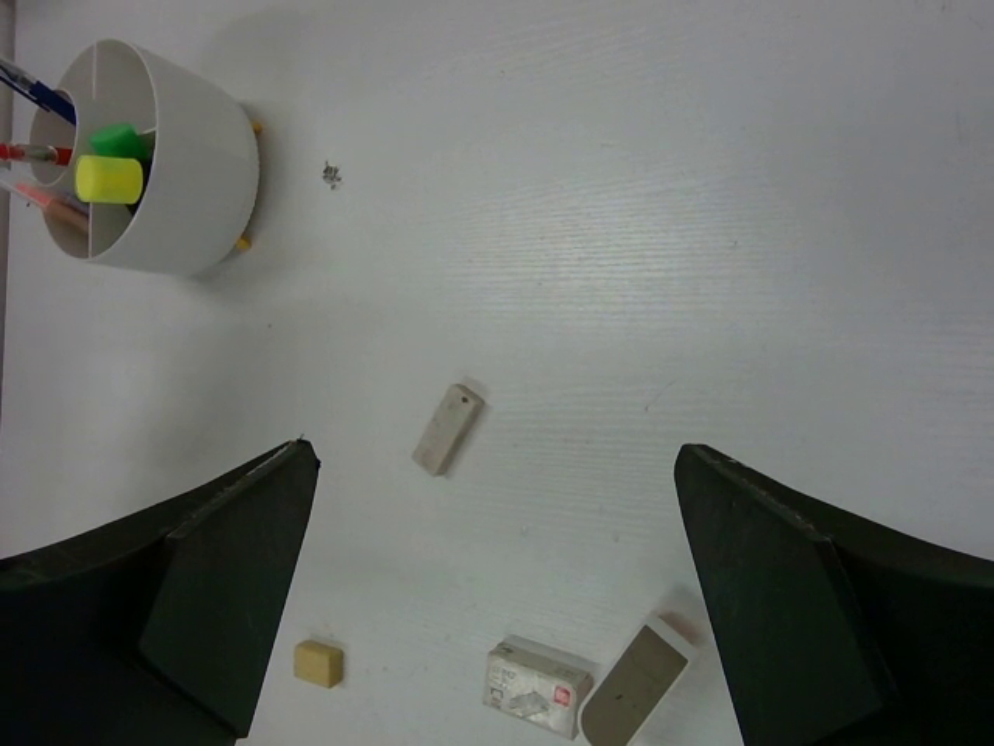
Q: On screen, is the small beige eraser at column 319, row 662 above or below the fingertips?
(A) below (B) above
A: A
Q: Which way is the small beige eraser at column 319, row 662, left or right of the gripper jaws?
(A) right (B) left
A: B
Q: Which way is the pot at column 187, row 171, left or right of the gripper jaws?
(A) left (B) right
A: A
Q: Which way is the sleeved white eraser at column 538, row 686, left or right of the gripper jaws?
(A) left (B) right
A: B
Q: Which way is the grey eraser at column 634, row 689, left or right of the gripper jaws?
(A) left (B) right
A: B
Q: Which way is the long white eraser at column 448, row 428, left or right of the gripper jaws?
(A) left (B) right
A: A
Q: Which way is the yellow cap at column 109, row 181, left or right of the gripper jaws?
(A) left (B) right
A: A
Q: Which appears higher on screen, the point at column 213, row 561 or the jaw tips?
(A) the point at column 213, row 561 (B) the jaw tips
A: B
